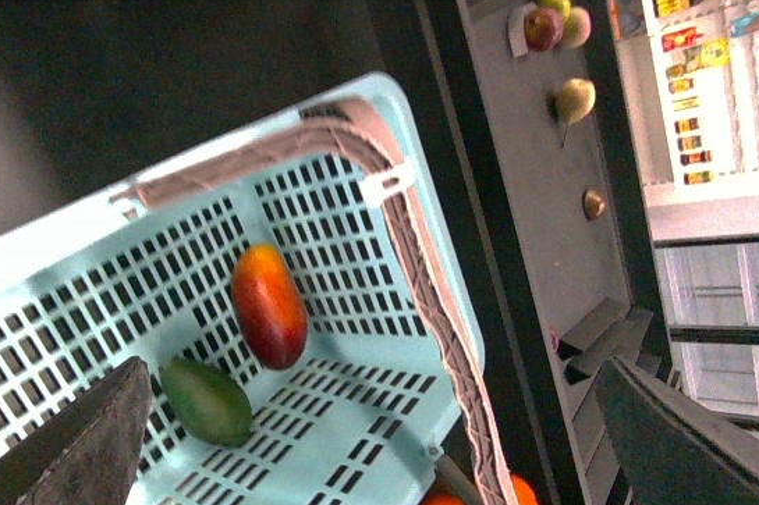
Prompt: If I push the avocado from its left side, will it move away from the centre or toward the centre of the photo?
Response: toward the centre

Prompt: Would you be wrong to say the avocado is in neither the centre nor the left of the picture?
Response: yes

